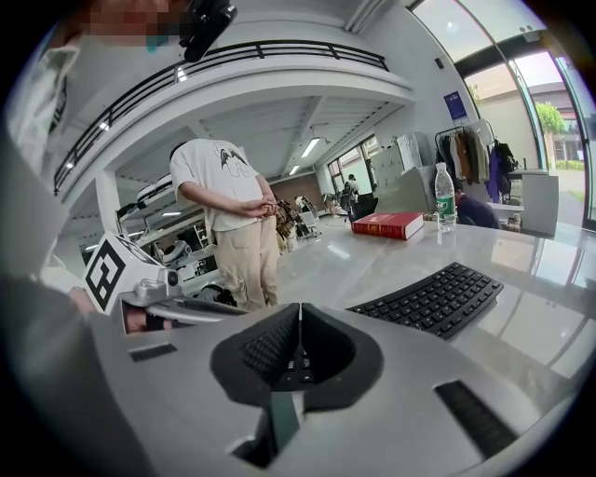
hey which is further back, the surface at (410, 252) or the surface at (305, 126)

the surface at (305, 126)

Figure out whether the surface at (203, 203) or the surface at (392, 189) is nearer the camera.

the surface at (203, 203)

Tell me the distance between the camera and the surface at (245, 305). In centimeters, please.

roughly 74.7cm

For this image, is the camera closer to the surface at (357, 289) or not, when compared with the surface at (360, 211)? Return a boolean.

true

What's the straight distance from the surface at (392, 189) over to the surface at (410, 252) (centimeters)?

roughly 258.9cm

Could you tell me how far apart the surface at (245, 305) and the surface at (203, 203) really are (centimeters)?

roughly 59.6cm

